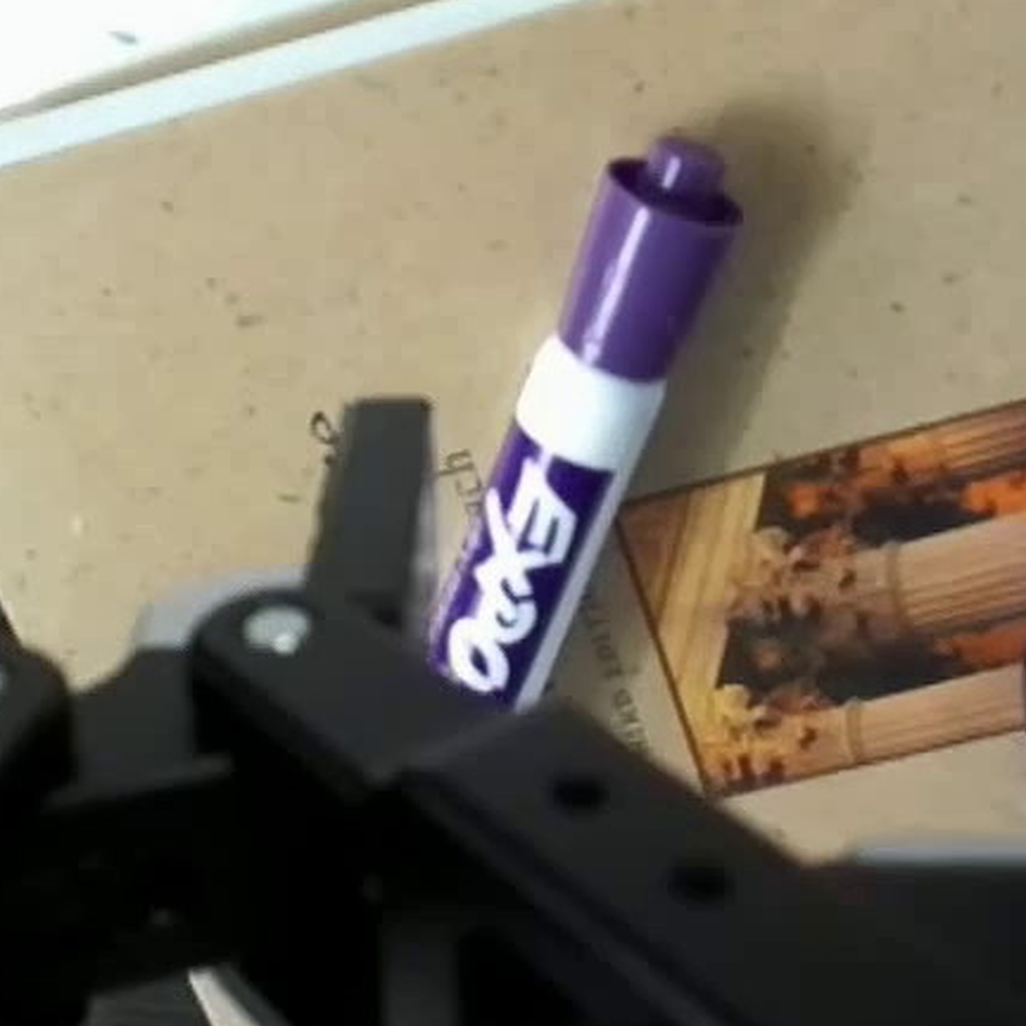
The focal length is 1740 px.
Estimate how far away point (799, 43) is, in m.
0.21
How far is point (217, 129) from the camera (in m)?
0.22
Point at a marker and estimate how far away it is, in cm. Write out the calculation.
Pixel: (661, 226)
Edges: (521, 392), (645, 441)
Size in pixels = sqrt((645 - 521)^2 + (441 - 392)^2) = 133 px
Physical size: about 1.7 cm
Depth = focal length * physical size / size in pixels = 1740 * 1.7 / 133 = 22.2 cm
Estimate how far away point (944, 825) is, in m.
0.26
